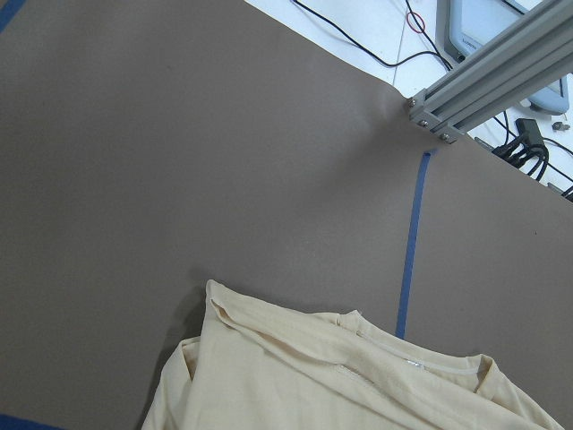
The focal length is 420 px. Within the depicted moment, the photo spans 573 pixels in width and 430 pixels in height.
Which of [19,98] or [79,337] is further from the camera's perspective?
[19,98]

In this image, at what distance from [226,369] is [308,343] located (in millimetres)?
71

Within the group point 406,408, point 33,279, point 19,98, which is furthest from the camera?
point 406,408

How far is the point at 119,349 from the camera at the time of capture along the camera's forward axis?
0.278 meters

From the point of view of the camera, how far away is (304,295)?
35.0cm

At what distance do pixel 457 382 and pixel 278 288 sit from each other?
0.655 ft

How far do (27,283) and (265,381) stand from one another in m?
0.176

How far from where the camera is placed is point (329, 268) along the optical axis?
36.9cm

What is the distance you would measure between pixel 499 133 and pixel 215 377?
2.095ft

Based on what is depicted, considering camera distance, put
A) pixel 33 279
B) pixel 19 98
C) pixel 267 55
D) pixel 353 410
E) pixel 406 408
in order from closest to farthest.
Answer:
pixel 33 279 < pixel 19 98 < pixel 353 410 < pixel 406 408 < pixel 267 55

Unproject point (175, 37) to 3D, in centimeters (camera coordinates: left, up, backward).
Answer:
(9.9, 16.0, -37.0)

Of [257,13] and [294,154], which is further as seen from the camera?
[257,13]

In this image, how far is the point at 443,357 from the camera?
393 millimetres

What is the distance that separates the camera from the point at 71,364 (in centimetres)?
26.3

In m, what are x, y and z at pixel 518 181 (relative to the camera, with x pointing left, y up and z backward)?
(-0.296, 0.046, -0.531)

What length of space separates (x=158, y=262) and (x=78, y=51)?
179mm

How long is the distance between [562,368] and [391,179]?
0.956 feet

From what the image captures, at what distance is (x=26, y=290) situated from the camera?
264 millimetres

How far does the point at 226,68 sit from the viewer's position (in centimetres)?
38.3

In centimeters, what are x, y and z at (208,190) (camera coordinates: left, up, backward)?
(6.4, 2.2, -34.0)

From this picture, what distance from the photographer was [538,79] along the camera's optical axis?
382mm

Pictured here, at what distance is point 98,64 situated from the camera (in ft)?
1.086

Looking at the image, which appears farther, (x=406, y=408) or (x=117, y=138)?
(x=406, y=408)
